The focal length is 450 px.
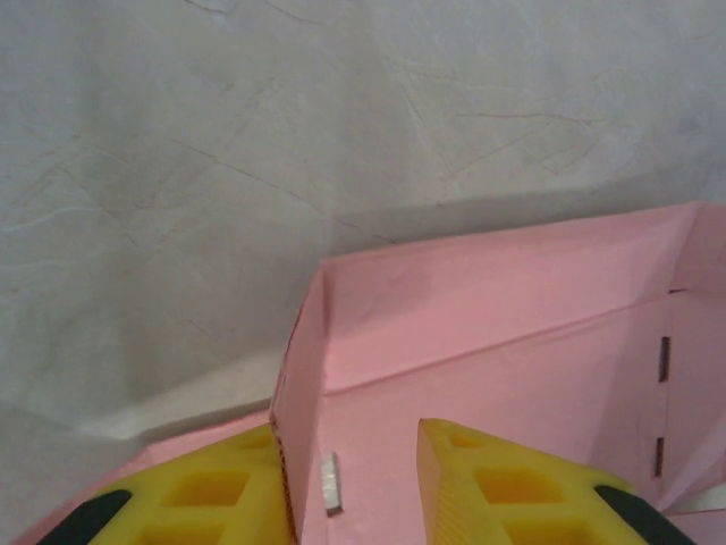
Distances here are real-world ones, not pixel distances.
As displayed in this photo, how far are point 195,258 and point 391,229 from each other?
52 mm

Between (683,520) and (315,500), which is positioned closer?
(315,500)

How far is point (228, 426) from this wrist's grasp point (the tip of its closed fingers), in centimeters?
3.8

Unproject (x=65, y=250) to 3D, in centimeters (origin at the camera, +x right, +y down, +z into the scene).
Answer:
(-6.1, -0.5, 9.2)

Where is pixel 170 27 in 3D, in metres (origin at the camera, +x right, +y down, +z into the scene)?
(-0.040, -0.053, 0.094)

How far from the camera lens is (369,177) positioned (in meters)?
0.12

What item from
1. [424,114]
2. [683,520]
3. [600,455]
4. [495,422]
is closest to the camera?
[424,114]

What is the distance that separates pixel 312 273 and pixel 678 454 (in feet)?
0.63

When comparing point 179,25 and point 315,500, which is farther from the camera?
point 315,500

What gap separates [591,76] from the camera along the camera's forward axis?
0.477 ft

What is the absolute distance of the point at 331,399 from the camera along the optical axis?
0.12 meters

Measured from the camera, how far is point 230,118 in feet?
0.33

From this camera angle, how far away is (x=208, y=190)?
10.2 cm

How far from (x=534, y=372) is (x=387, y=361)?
0.194ft

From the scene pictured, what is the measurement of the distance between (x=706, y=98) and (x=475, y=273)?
126 millimetres

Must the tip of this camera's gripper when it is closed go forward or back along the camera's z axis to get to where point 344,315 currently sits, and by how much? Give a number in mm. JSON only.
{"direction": "forward", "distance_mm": 26}

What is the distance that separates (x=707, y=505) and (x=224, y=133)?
0.27 meters

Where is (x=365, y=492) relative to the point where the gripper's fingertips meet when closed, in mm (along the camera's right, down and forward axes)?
(2, 28, 36)

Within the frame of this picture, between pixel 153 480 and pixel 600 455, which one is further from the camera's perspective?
pixel 600 455

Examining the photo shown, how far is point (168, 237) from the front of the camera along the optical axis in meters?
0.10

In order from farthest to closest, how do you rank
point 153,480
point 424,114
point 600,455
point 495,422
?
point 600,455
point 495,422
point 424,114
point 153,480

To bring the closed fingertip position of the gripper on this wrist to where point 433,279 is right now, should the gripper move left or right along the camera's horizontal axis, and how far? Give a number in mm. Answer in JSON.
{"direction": "right", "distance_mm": 22}

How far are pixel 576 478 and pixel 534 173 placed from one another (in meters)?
0.10

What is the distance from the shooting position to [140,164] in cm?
9.6

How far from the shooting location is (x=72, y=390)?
0.10 m

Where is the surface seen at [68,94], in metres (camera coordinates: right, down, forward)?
(-0.058, -0.036, 0.089)

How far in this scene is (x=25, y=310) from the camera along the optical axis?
91 millimetres
